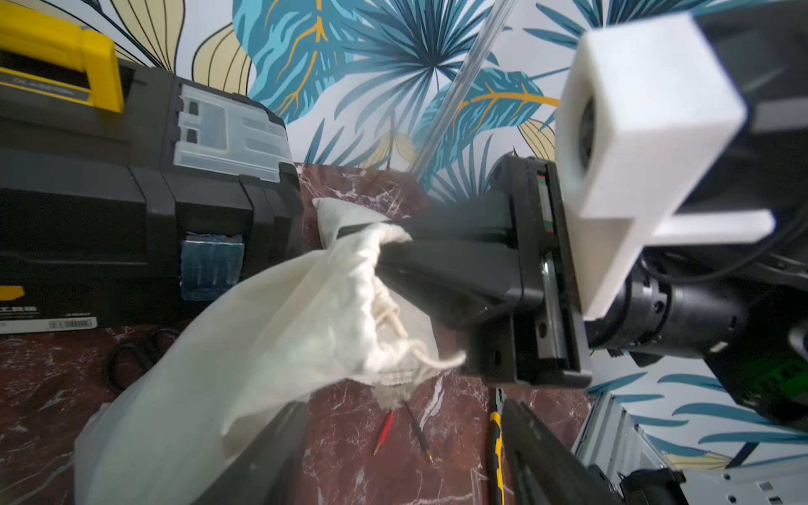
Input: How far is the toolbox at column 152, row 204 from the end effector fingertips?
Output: 9.1 in
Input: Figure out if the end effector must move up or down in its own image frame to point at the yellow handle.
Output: Up
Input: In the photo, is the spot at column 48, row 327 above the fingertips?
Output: Yes
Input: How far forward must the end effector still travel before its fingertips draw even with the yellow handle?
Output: 6.5 in
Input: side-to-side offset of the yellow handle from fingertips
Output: Left: 8.9 in
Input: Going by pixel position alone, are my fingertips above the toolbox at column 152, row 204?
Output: No
